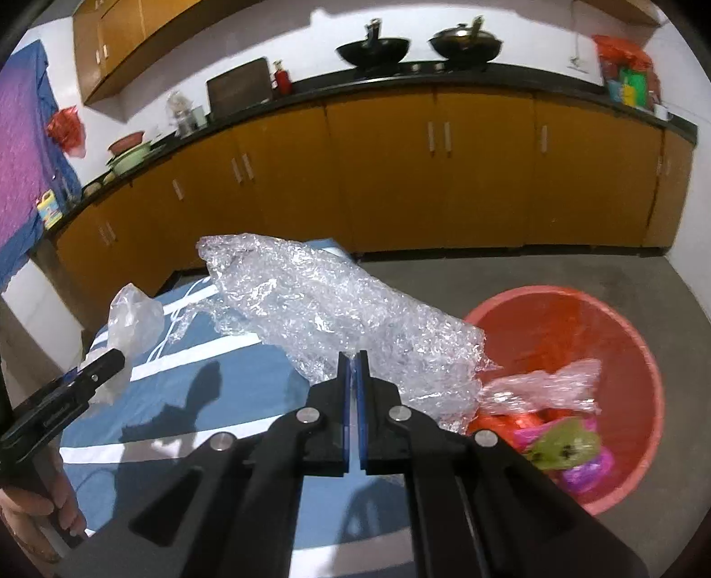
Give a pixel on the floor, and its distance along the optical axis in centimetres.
(557, 273), 96.3 centimeters
